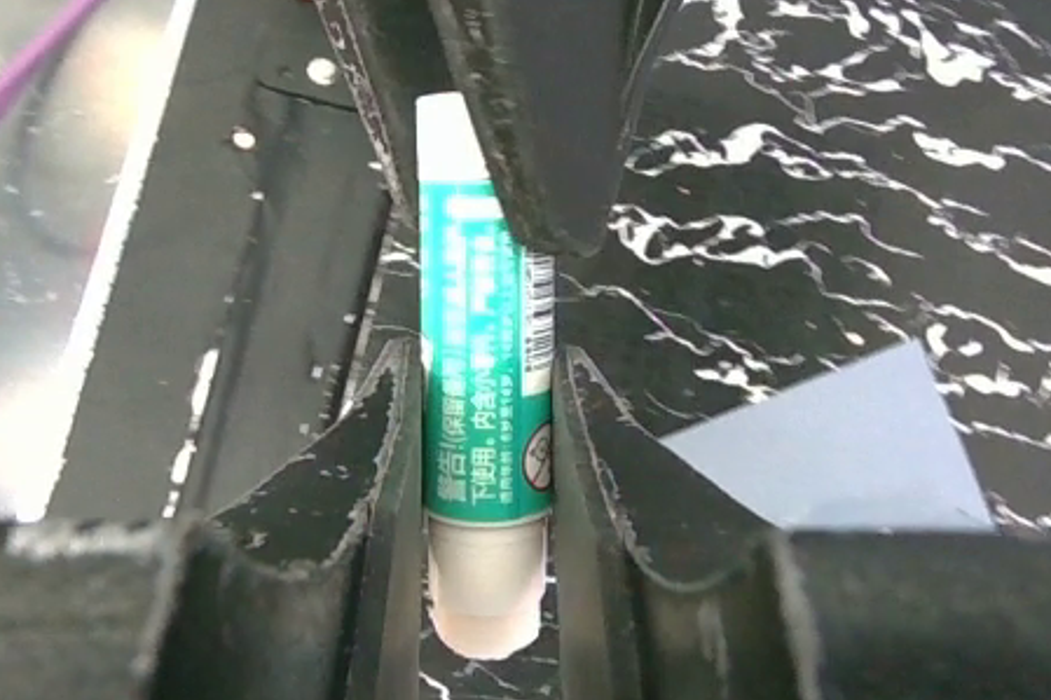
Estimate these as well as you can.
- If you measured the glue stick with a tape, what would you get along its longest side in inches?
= 3
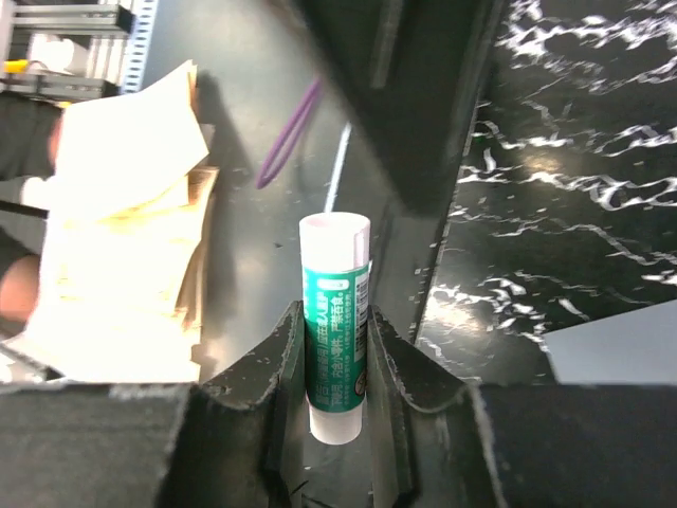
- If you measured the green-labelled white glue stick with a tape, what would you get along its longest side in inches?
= 3
